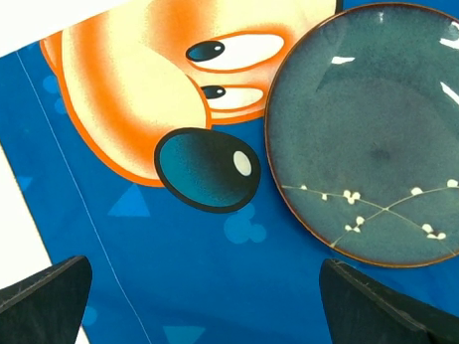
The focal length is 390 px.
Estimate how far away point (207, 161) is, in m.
0.323
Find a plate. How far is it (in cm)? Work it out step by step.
Pixel: (397, 135)
Opposite edges: (396, 3), (396, 266)
Size in pixels = 266 - 3 = 263 px
Actual size ~ 21.4 cm
Depth = focal length * actual size / size in pixels = 390 * 21.4 / 263 = 31.7 cm
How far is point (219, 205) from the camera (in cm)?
32.2
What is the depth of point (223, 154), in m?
0.324
